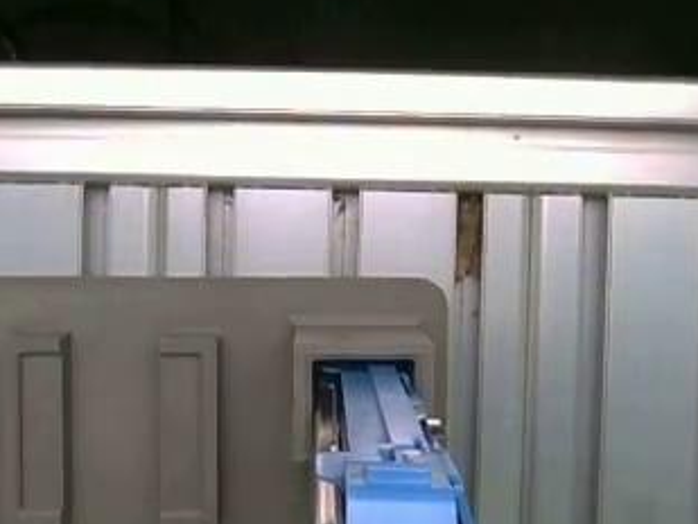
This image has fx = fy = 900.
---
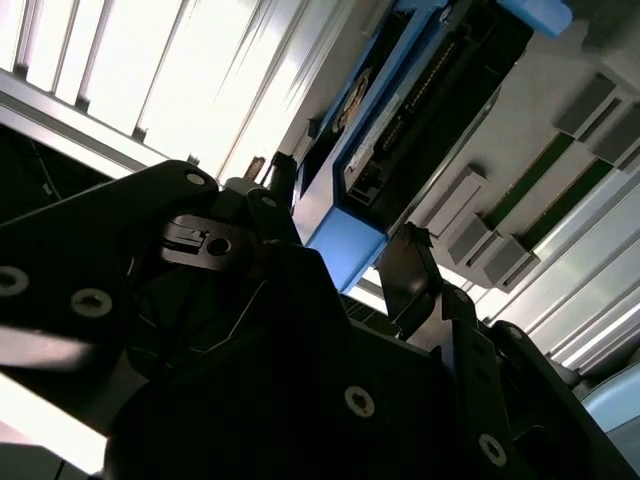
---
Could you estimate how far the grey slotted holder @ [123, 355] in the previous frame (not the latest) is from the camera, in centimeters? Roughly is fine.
28 centimeters
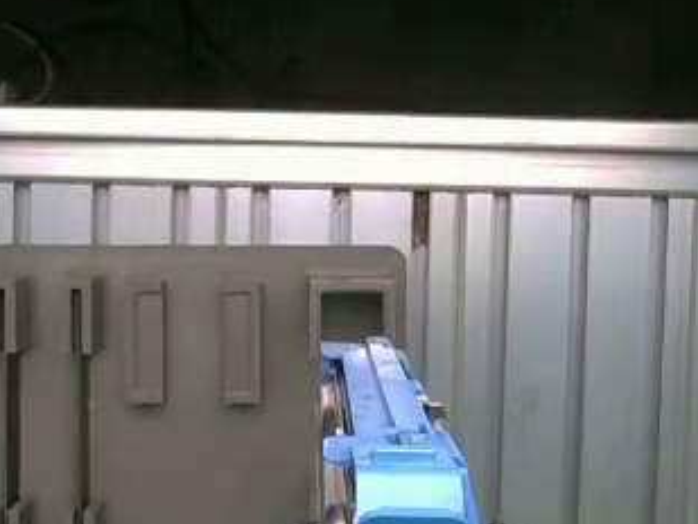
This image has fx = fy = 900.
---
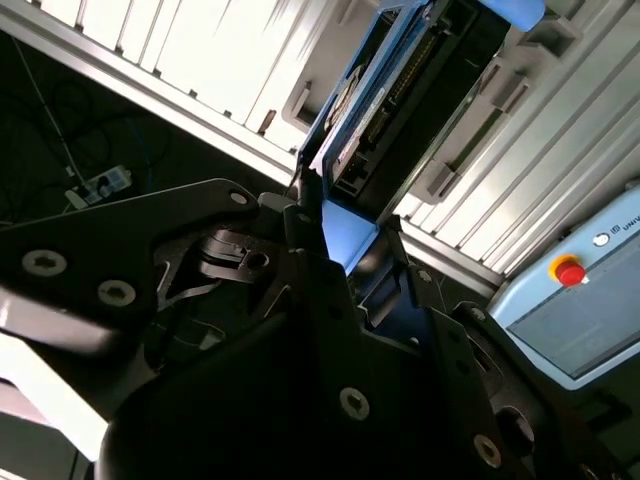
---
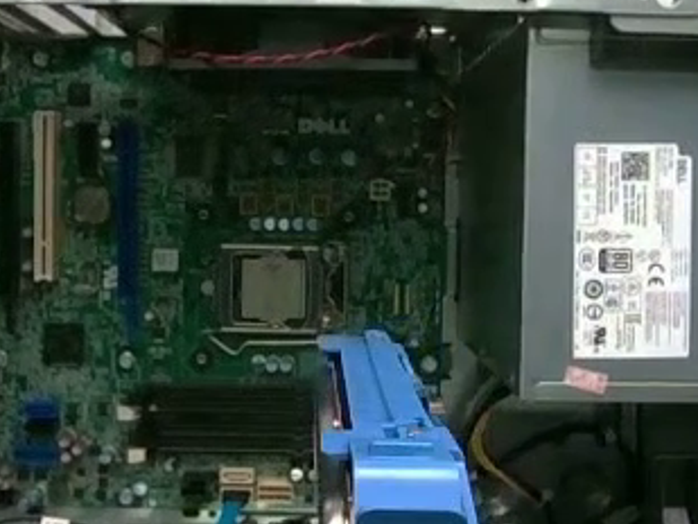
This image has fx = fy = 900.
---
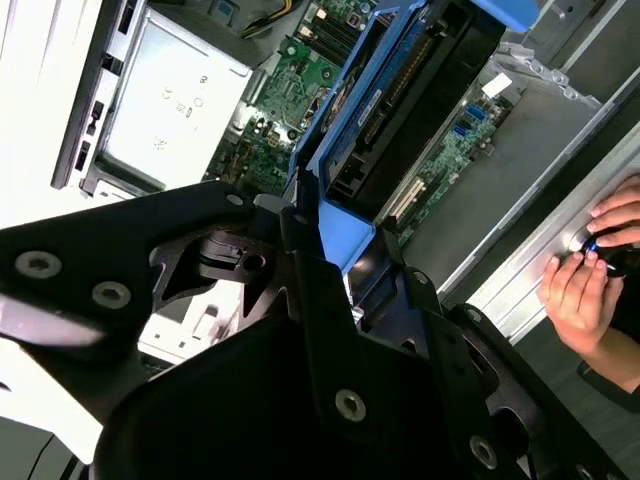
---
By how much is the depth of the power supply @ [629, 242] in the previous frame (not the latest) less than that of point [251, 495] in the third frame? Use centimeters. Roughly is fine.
12 centimeters
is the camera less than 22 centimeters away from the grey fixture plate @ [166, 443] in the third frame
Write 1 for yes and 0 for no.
0
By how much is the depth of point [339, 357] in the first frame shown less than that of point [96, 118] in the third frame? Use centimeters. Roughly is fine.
19 centimeters
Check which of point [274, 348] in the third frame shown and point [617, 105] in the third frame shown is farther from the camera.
point [617, 105] in the third frame shown
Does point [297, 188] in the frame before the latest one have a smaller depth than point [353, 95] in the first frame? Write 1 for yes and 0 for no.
0
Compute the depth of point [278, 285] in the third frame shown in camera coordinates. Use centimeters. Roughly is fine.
44 centimeters
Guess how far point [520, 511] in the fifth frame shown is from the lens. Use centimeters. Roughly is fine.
48 centimeters
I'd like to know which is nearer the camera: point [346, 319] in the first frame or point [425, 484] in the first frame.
point [425, 484] in the first frame
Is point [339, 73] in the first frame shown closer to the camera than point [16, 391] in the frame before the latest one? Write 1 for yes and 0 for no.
1
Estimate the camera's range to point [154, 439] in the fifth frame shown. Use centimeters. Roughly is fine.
46 centimeters
